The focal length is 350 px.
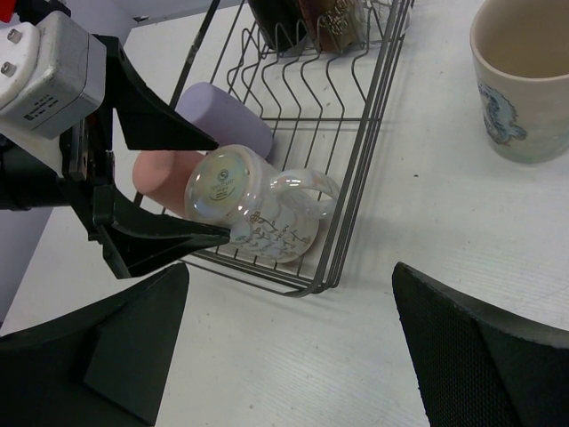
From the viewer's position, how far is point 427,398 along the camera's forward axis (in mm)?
109

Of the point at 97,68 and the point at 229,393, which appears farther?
the point at 229,393

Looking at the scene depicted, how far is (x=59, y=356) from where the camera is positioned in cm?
6.7

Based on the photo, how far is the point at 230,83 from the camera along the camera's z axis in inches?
22.20

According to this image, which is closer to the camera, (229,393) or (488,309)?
(488,309)

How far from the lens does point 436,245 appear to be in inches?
13.37

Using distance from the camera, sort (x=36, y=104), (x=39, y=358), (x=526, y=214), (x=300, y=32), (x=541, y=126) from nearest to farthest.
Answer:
(x=39, y=358) → (x=36, y=104) → (x=541, y=126) → (x=526, y=214) → (x=300, y=32)

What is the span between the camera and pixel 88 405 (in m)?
0.076

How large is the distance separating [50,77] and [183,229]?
0.409 feet

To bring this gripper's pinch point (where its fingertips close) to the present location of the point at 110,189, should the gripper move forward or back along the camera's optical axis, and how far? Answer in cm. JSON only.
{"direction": "forward", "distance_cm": 3.7}

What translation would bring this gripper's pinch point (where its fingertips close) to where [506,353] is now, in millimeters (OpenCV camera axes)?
(44, 9, -81)

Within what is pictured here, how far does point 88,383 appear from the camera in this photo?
0.076 metres

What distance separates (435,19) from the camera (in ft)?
1.376

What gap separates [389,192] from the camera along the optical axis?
379 mm

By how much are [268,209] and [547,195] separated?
24.9 cm

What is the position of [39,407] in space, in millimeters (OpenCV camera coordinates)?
(-46, 35, 64)

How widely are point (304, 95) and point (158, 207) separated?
0.284 m

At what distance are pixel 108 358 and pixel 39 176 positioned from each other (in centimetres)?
17.4

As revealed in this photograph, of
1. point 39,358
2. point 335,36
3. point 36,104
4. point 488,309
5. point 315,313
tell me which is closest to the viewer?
point 39,358

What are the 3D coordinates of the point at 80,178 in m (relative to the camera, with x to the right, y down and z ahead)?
(-0.119, -0.023, 0.194)

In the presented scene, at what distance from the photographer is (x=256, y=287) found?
0.422 m

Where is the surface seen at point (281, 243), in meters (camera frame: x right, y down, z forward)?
(-0.010, 0.022, 0.326)

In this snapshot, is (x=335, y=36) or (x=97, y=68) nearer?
(x=97, y=68)

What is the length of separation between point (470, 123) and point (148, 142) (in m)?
0.317

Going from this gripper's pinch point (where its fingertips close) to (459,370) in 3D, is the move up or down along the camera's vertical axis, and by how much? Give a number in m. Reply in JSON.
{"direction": "down", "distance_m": 0.021}

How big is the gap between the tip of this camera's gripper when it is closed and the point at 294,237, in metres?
0.182

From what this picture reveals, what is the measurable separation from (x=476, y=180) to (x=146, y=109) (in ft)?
1.002
